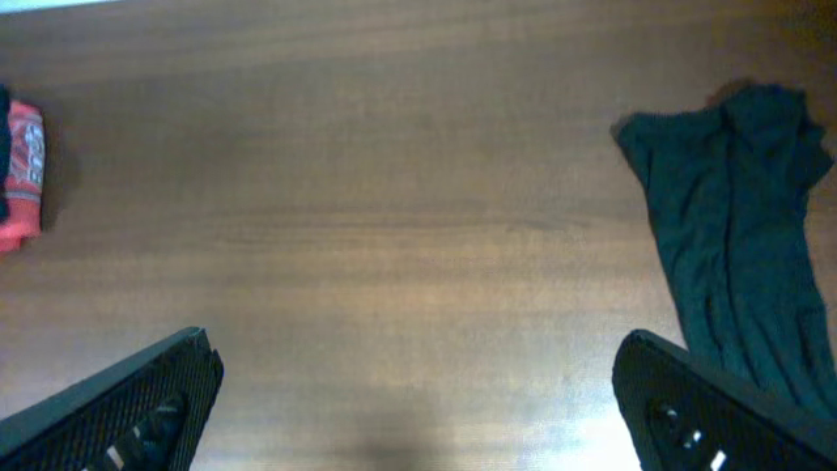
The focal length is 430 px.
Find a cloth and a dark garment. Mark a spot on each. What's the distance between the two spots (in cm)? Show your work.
Cloth: pixel (24, 181), depth ≈ 57.9 cm
Dark garment: pixel (730, 161), depth ≈ 50.8 cm
Offset across the image ≈ 92.0 cm
Depth offset = 57.9 − 50.8 = 7.1 cm
Distance = √(offset across the image² + depth offset²) = √(92.0² + 7.1²) = 92.3 cm
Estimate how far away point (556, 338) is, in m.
0.492
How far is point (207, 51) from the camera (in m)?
0.637
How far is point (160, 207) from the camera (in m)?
0.583
